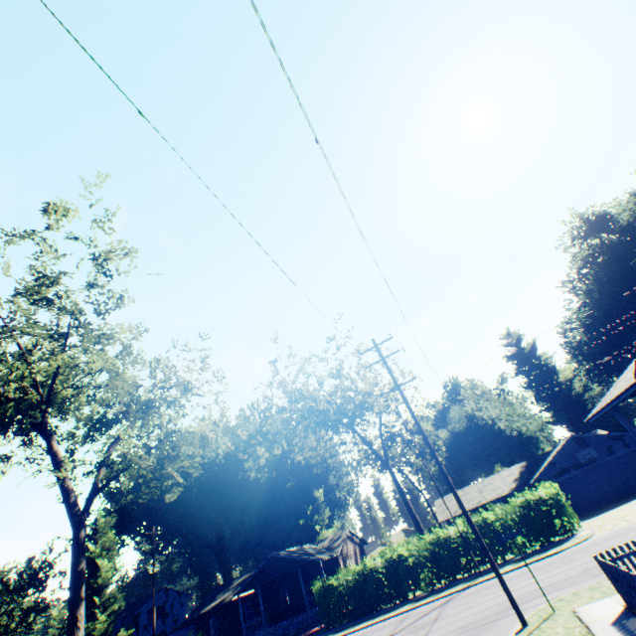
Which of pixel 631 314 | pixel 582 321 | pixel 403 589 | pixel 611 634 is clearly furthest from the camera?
pixel 582 321

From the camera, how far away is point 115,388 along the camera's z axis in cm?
1384

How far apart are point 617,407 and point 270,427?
63.8 metres

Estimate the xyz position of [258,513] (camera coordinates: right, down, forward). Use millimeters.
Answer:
(-10813, 35712, 58156)

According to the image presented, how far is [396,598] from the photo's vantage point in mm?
23406

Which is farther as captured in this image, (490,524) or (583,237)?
(583,237)

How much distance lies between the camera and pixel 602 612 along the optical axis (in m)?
9.15

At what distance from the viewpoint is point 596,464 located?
2953cm

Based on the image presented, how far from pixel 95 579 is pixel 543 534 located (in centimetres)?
4852

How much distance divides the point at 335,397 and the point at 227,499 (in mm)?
37143

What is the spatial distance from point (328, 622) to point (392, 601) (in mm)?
5161

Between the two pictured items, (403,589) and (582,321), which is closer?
(403,589)

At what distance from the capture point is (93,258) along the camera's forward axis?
13.9 m

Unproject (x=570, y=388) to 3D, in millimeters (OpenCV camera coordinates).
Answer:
(37156, 10293, 46719)

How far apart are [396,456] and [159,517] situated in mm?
42569

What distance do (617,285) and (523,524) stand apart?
4004 cm

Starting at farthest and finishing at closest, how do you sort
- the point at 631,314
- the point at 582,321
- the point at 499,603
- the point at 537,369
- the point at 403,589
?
the point at 537,369 → the point at 582,321 → the point at 631,314 → the point at 403,589 → the point at 499,603

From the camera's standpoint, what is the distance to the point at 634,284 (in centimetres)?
4219

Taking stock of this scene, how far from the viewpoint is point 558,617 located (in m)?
10.0

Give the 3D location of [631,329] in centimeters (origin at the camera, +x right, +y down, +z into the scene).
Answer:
(4070, 148, 4128)

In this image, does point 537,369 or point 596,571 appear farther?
point 537,369

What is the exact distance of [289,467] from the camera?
58.4m

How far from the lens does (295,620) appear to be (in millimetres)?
30844
